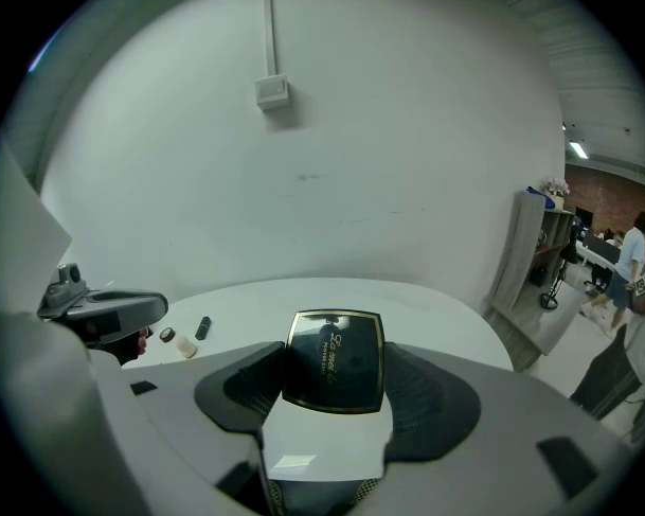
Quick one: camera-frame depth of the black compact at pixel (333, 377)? I'd estimate 80 mm.
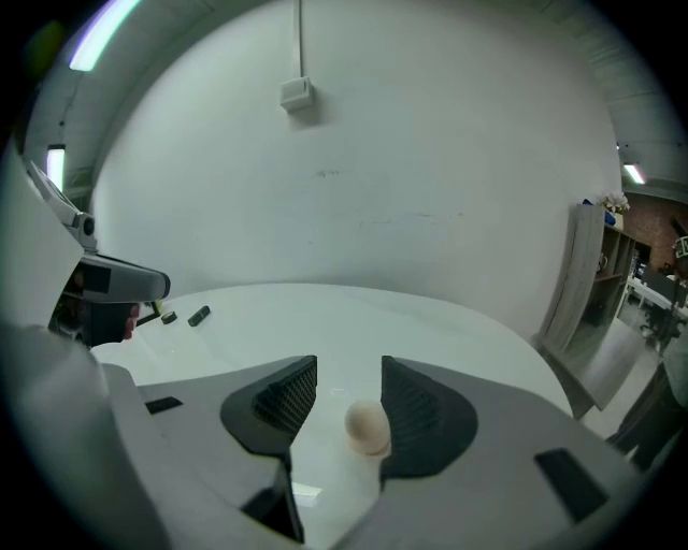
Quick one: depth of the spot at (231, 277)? I'd estimate 562 mm.
